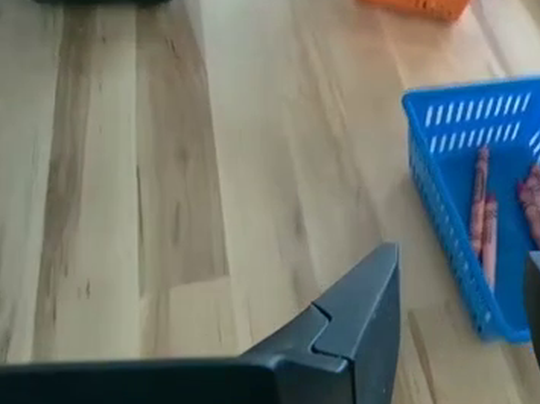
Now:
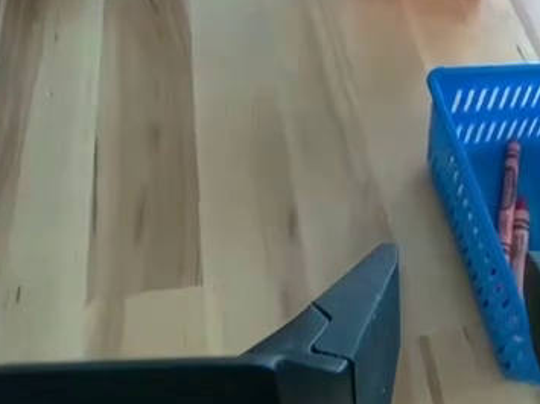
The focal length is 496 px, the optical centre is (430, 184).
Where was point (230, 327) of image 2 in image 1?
[252, 311]
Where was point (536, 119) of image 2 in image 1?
[500, 127]
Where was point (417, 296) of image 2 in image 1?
[404, 278]
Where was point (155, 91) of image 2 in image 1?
[182, 124]
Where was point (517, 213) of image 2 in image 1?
[487, 206]
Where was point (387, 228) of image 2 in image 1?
[378, 224]
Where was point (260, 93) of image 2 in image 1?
[267, 119]
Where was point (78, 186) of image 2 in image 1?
[126, 203]
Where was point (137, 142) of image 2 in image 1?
[170, 165]
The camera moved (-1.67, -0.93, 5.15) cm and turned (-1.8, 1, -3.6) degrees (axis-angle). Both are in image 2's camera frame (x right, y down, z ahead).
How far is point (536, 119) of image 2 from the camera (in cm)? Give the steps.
Match in image 1: (500, 127)
Lens distortion: small
Corrected for the turn = (500, 127) rotated by (1.8, -1, 3.6) degrees = (495, 116)
Parallax in x = 495 - 536 = -41 px
Pixels from centre = 495 - 430 = 65 px
Depth = (focal length × move right - pixels from centre × move ahead) / parallax = (496 × (-1.67) - 65 × 5.15) / (-41) = (-828.32 - 334.75) / (-41) = -1163.07 / (-41) = 28.4 cm
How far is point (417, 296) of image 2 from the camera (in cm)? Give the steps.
Match in image 1: (404, 278)
Lens distortion: small
Corrected for the turn = (404, 278) rotated by (1.8, -1, 3.6) degrees = (390, 260)
Parallax in y = 260 - 296 = -36 px
Pixels from centre = 260 - 184 = 76 px
Depth = (focal length × move down - pixels from centre × move ahead) / parallax = (496 × (-0.93) - 76 × 5.15) / (-36) = (-461.28 - 391.4) / (-36) = -852.68 / (-36) = 23.7 cm
